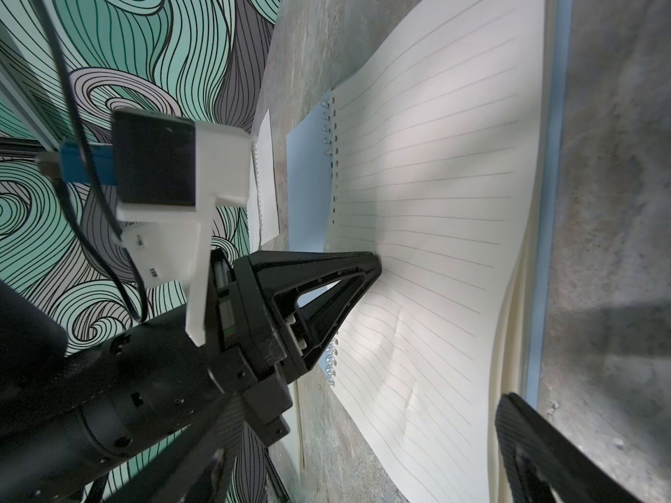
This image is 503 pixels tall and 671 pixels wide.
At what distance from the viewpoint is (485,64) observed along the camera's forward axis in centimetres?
11.4

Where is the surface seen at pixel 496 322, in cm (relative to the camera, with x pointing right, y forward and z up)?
(7.1, 11.7, -2.9)

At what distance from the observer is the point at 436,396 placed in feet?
0.498

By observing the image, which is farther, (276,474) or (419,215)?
(276,474)

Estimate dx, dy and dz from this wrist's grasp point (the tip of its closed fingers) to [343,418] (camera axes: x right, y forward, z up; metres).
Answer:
(-0.001, 0.169, -0.094)

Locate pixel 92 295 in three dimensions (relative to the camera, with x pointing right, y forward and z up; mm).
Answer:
(-540, 691, -93)

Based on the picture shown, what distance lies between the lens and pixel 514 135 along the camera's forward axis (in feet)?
0.343

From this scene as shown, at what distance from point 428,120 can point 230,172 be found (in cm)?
10.2

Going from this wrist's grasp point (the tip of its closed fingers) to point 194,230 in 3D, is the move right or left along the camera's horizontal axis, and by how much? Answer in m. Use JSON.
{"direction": "left", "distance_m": 0.071}

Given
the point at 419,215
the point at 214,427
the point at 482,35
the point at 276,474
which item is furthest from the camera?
the point at 276,474

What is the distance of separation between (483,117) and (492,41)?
0.091ft

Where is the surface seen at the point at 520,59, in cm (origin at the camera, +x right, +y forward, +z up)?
(7.1, 10.1, 6.8)

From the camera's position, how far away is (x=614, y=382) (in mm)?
81

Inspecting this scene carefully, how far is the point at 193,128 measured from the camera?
119 mm

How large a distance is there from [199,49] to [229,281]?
50.6 centimetres

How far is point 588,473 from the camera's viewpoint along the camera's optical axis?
58 millimetres

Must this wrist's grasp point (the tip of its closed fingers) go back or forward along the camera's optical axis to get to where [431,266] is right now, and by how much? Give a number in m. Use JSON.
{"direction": "forward", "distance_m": 0.054}

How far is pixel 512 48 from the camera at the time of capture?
0.103 m

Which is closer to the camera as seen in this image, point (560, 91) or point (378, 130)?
point (560, 91)

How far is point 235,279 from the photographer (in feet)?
0.583

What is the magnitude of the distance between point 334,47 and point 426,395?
26.4cm

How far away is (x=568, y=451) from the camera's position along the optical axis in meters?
0.064

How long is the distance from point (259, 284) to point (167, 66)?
554mm

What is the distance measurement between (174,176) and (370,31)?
162 millimetres

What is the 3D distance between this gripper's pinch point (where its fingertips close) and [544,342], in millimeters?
71

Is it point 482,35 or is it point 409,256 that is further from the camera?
point 409,256

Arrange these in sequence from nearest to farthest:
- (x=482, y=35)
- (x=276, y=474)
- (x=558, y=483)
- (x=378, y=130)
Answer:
(x=558, y=483), (x=482, y=35), (x=378, y=130), (x=276, y=474)
